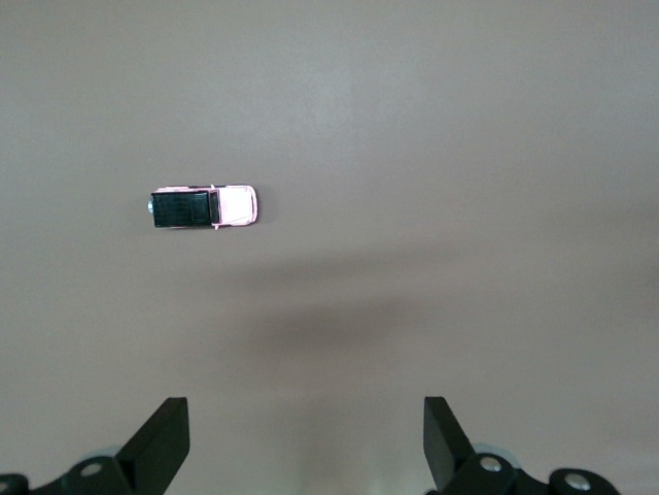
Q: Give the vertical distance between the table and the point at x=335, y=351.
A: 0.000 metres
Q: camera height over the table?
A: 0.536 metres
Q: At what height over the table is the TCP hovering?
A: 0.388 metres
